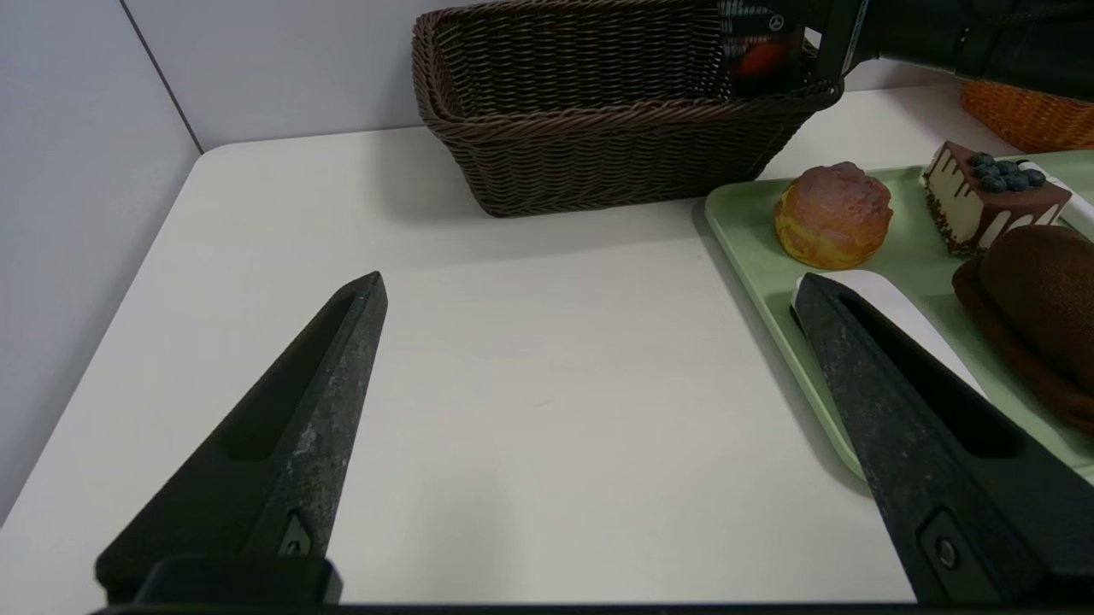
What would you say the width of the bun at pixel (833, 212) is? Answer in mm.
71 mm

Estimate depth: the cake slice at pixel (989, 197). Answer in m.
0.366 m

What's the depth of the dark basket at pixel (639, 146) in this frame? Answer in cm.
38.2 cm

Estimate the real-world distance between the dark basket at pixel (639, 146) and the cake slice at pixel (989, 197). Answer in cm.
23.6 cm

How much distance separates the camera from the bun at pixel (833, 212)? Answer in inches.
14.0 in

